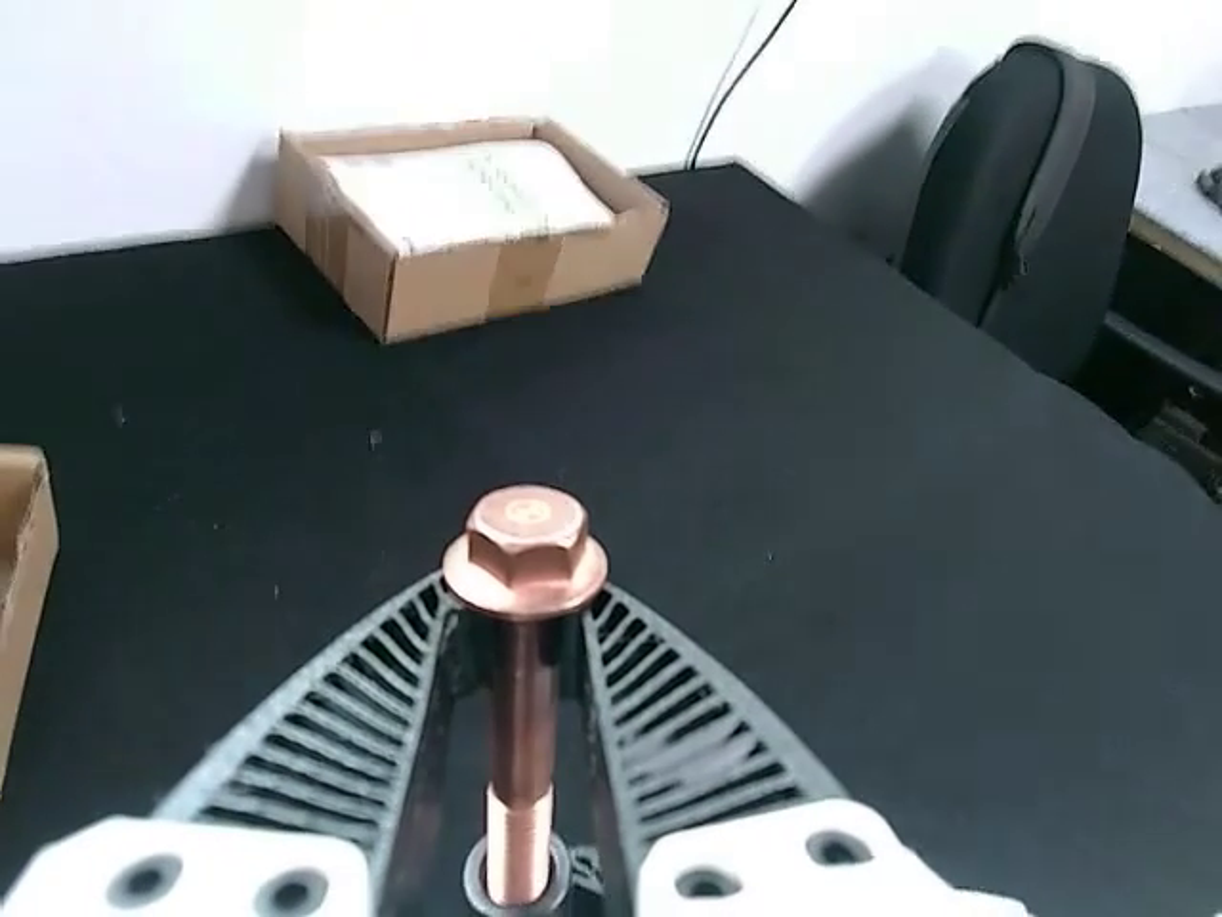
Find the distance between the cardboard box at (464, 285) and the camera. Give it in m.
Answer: 0.416
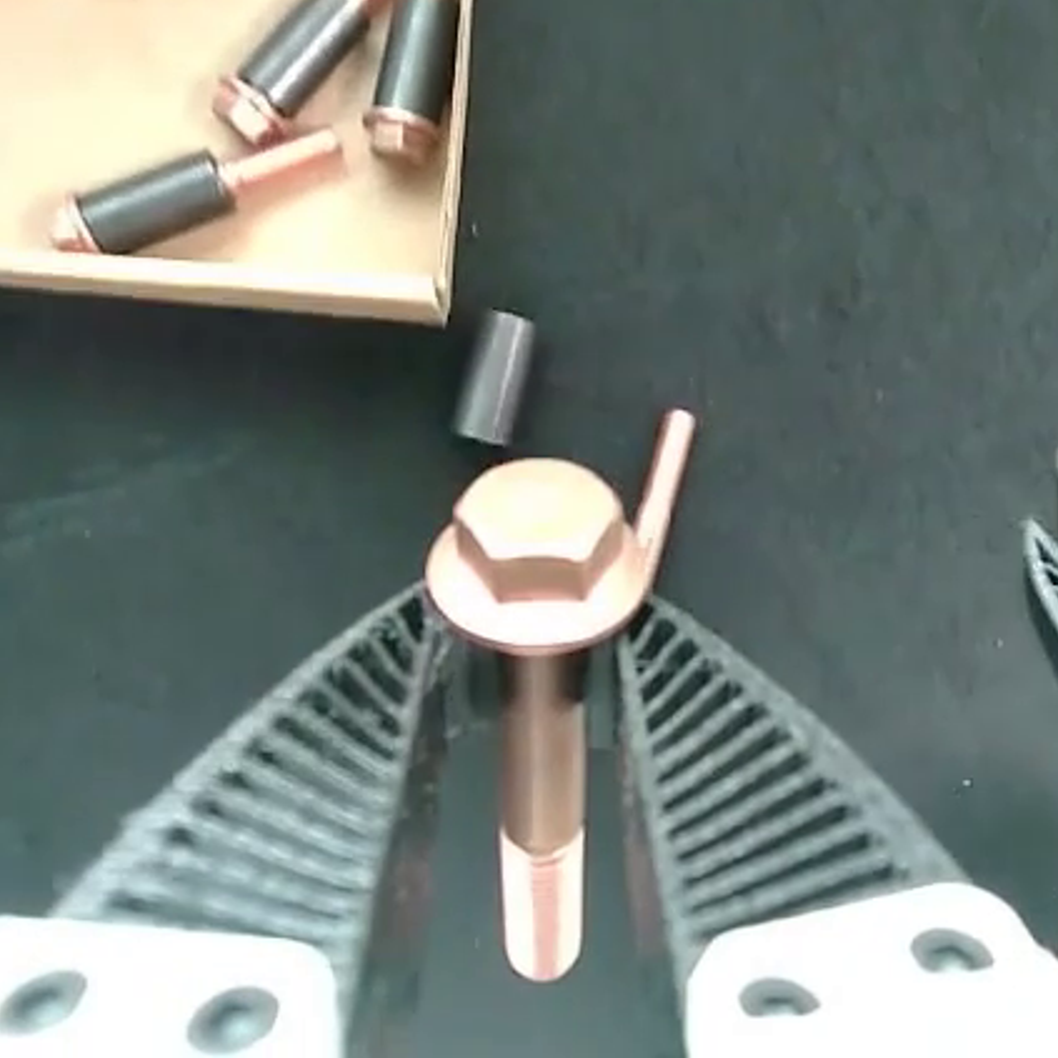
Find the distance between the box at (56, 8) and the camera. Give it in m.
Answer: 0.295
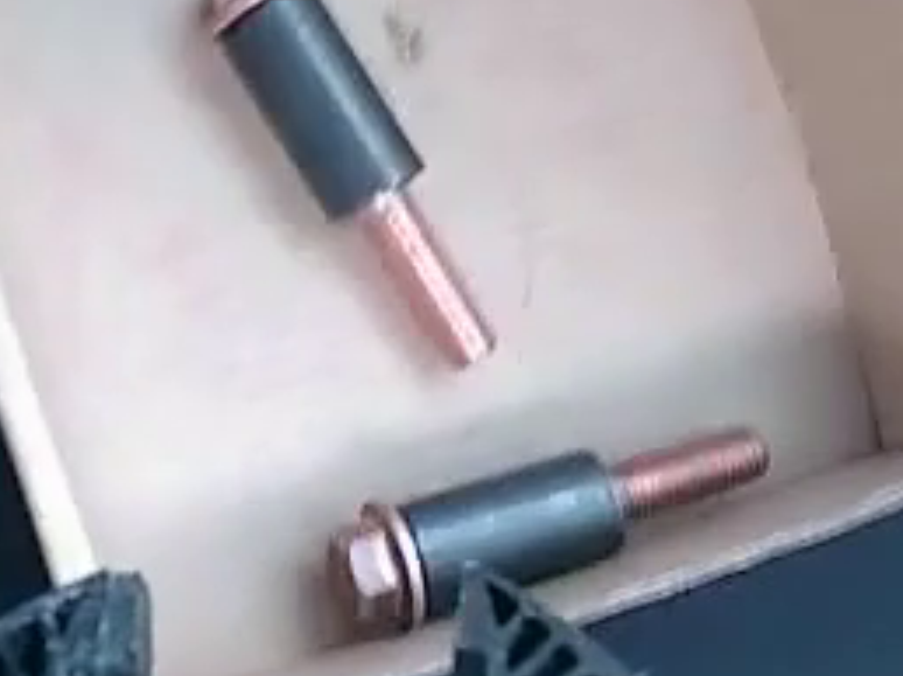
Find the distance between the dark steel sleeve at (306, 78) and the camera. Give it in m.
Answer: 0.255
